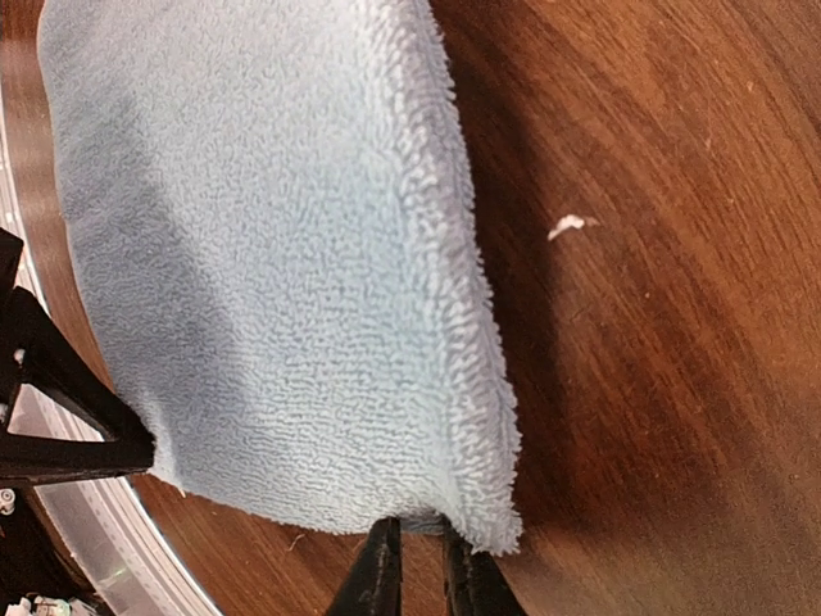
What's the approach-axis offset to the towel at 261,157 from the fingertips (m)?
0.030 meters.
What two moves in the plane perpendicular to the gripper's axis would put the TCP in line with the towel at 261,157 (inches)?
1.4 inches left / 3.2 inches up.
